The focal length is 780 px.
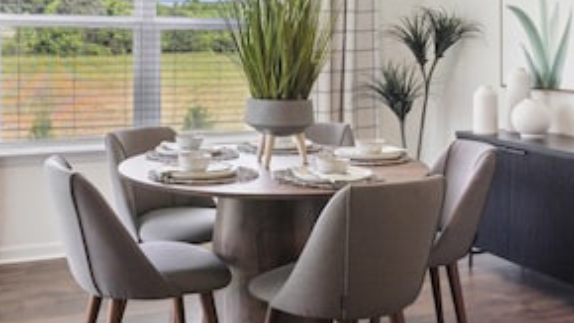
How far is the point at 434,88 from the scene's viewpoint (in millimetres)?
5358

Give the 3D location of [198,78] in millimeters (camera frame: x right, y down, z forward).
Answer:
(-560, -532, 4909)

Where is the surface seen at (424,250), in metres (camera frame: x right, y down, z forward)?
(0.43, 0.28, 2.48)

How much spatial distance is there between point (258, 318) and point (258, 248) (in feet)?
0.83

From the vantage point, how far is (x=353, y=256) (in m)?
2.33

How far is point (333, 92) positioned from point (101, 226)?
9.36 ft

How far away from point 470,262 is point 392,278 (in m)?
2.20

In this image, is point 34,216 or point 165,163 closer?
point 165,163

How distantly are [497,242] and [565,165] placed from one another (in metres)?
0.69

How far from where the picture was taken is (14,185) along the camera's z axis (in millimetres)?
4497

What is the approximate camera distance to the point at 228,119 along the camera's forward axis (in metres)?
5.02

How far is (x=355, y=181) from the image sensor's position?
8.63ft

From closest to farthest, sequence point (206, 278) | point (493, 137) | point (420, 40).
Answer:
point (206, 278) < point (493, 137) < point (420, 40)

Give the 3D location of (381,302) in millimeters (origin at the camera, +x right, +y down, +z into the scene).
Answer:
(288, 426, 2428)

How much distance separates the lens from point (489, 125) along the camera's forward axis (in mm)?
4355

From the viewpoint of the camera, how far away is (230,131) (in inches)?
198

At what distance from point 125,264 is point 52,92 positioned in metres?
2.33

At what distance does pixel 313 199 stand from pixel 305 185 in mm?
56

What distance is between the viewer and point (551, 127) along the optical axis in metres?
4.40

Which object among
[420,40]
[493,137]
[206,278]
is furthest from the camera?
[420,40]

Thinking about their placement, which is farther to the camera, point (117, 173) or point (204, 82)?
point (204, 82)

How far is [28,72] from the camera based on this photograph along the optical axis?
4479mm

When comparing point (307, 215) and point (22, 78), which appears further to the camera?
point (22, 78)
